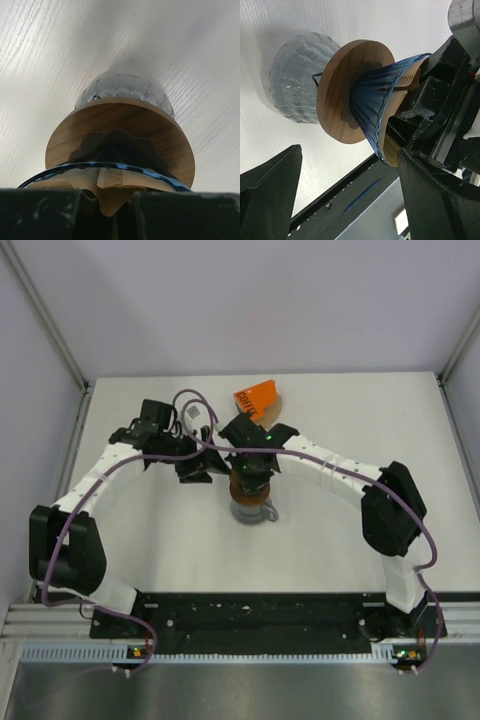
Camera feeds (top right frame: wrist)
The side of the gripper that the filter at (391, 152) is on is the right.
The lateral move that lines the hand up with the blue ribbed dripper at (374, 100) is 18 millimetres to the right.
